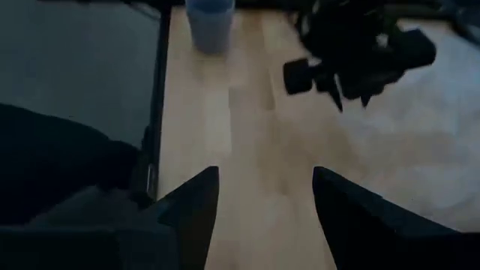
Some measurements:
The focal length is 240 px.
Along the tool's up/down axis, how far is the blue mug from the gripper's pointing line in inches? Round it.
Approximately 4 inches up.
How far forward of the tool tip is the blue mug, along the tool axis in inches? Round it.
15 inches ahead.
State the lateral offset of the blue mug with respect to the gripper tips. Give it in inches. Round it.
For the blue mug: 3 inches to the left.
